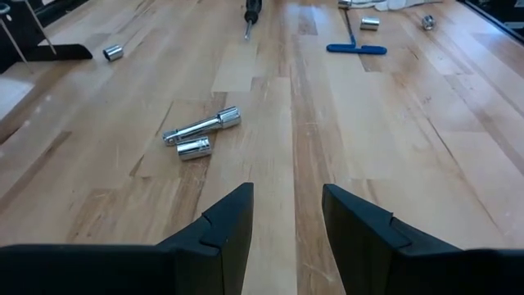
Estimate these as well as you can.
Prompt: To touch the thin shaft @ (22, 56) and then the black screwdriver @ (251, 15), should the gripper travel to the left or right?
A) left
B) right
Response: B

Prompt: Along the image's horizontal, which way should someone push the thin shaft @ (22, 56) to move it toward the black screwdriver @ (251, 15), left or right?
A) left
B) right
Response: B

